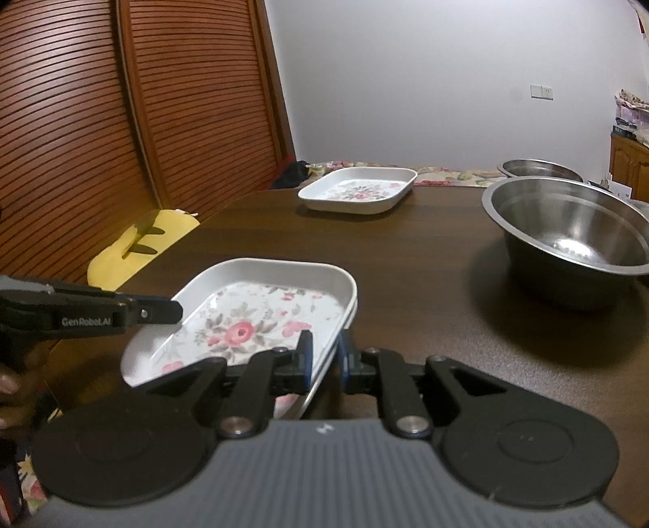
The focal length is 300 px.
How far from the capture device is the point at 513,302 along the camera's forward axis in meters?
0.19

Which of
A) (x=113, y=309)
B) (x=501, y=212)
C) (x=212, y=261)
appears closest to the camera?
(x=113, y=309)

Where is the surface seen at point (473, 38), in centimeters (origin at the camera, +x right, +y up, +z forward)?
(95.2, 148.7, 136.2)

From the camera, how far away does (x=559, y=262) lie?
5.64 inches

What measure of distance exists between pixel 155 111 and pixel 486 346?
100.4 cm

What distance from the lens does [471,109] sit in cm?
165.3

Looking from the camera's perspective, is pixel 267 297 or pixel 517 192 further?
pixel 517 192

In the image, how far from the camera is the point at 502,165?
1.108ft

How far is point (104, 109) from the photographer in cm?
59.1

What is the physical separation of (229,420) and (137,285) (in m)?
0.34

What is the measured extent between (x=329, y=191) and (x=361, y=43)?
1912 mm

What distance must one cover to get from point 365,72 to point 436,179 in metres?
1.16

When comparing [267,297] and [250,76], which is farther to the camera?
[250,76]

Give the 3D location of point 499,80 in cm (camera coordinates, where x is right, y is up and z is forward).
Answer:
(113.6, 122.4, 145.3)

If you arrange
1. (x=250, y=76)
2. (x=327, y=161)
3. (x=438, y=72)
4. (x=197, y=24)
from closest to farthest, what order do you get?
(x=197, y=24) → (x=250, y=76) → (x=438, y=72) → (x=327, y=161)

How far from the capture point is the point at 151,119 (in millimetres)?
725

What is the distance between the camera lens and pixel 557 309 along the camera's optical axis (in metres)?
0.17

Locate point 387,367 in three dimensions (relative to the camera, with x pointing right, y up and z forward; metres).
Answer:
(0.019, -0.031, 0.088)

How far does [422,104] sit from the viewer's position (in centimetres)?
178.0

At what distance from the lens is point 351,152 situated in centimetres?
220.0

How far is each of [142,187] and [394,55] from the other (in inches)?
71.05

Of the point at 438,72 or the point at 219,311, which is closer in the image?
the point at 219,311

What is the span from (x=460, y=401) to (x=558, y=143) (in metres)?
2.27
